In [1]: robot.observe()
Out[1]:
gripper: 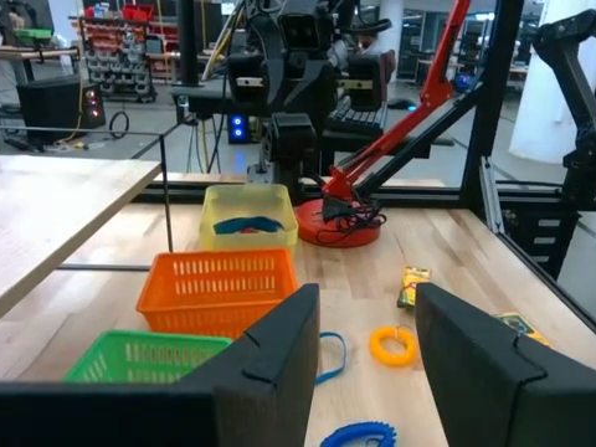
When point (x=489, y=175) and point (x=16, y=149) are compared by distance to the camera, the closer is point (x=489, y=175).
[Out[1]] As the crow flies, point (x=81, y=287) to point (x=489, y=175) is 0.68 m.
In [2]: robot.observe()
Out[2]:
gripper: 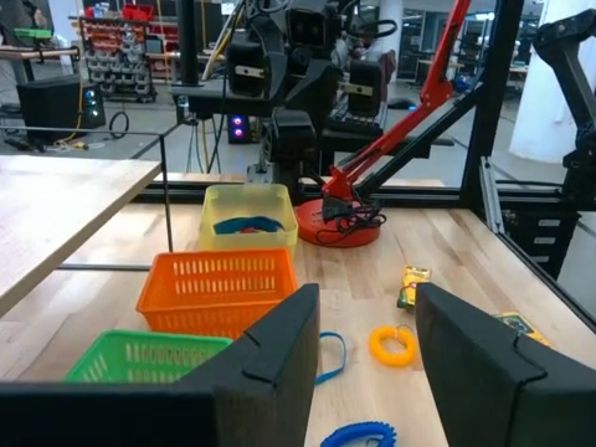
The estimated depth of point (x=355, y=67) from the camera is 0.46 m.
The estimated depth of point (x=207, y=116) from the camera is 1.17 m.
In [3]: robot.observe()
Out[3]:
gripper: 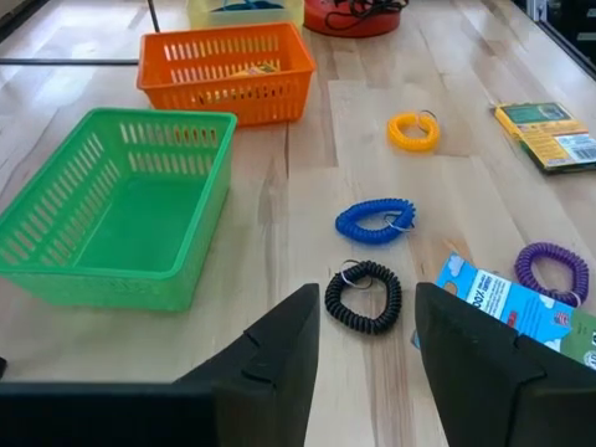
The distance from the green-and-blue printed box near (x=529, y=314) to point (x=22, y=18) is 0.72 m.
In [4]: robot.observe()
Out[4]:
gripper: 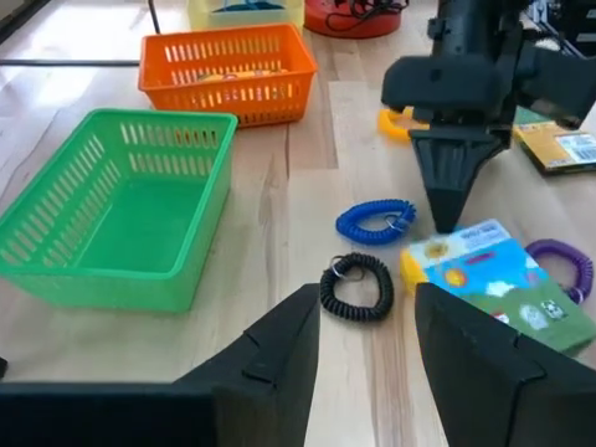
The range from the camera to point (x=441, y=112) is 0.25 m.
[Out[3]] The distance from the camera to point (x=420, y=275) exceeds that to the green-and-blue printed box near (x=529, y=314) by 0.06 m.
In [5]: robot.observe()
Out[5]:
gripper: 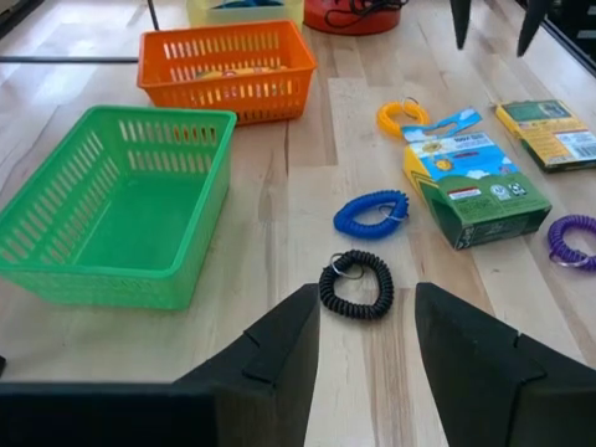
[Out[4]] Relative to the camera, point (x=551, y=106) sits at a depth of 0.24 m.
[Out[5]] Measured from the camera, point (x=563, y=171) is 0.33 m away.
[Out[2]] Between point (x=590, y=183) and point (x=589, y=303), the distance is 1.67 m.
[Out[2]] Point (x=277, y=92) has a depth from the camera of 0.44 m.
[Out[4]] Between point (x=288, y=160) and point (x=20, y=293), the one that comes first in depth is point (x=20, y=293).
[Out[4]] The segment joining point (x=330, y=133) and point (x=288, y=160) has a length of 0.06 m.
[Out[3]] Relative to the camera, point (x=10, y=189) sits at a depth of 0.35 m.
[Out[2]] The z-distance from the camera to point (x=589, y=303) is 2.02 m.
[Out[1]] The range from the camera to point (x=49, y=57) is 4.48 m.
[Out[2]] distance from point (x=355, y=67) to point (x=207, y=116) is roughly 0.79 m
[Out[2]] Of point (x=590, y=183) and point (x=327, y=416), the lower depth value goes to point (x=327, y=416).
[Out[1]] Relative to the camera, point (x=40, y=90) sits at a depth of 4.04 m.
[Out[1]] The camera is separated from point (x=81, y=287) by 0.51 m.
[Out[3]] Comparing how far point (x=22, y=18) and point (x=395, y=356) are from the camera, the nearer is point (x=395, y=356).
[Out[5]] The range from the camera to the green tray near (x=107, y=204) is 0.32 m.
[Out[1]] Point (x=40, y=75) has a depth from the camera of 4.75 m.
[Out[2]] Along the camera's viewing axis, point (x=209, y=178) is 0.87 m out.
